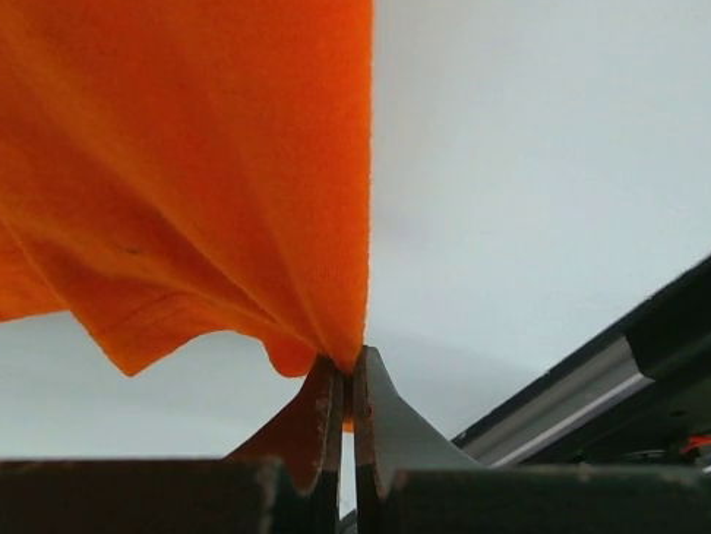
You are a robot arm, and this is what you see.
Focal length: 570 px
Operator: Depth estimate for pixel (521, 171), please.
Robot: approx. 157 millimetres
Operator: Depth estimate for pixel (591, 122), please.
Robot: approx. 146 millimetres
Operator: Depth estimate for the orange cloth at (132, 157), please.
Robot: approx. 135 millimetres
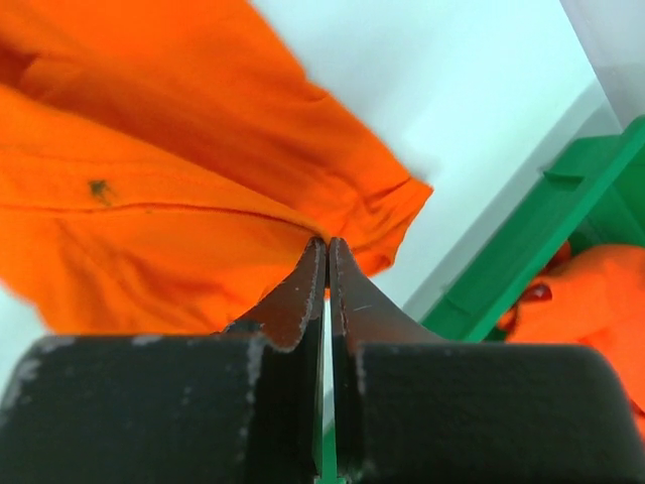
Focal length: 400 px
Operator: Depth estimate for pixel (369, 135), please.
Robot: approx. 246 millimetres
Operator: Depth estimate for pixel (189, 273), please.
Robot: approx. 247 millimetres
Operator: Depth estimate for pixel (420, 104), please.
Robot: approx. 263 millimetres
